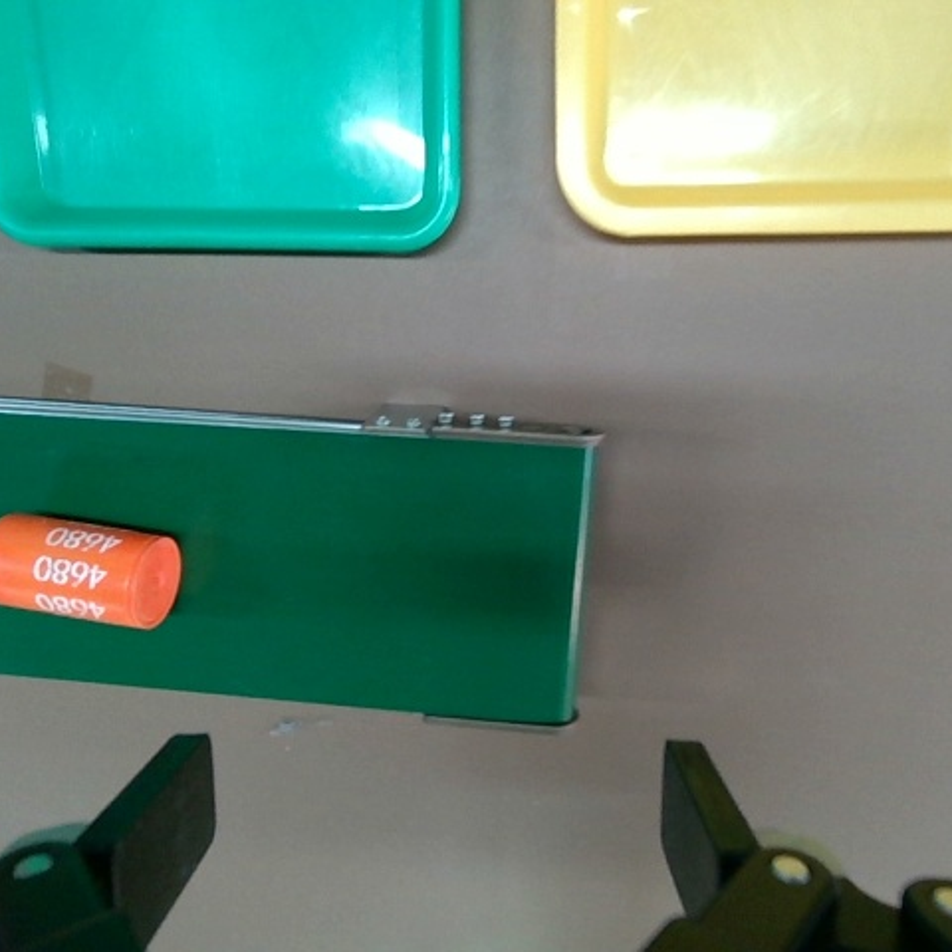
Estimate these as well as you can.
How far must I translate sideways so my jaws align with the orange cylinder @ (40, 564)? Answer in centimeters. Answer in JSON. Positive means right.
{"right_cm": -20.4}
how far do I still have to push forward to be even with the orange cylinder @ (40, 564)
Answer in centimeters. Answer in JSON.
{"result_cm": 20.2}
Aligning with the green tray @ (137, 123). Lateral correction? Vertical correction? Answer in centimeters. Answer in JSON. Count right and up as positive.
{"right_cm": -17.7, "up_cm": 21.9}
How far forward must the end effector still travel before its fingertips draw even with the green tray @ (137, 123)? Answer in centimeters. Answer in JSON.
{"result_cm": 26.8}
